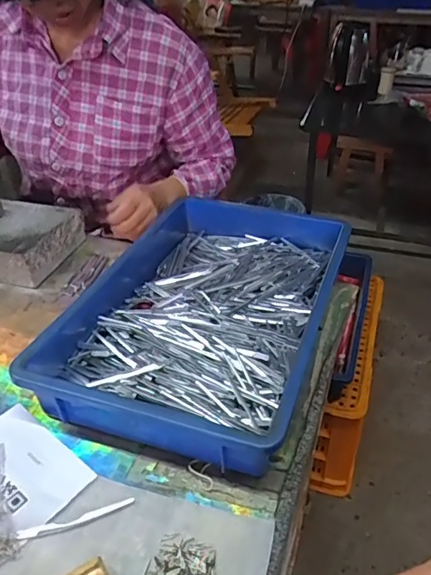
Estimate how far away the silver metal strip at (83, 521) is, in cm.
45.8
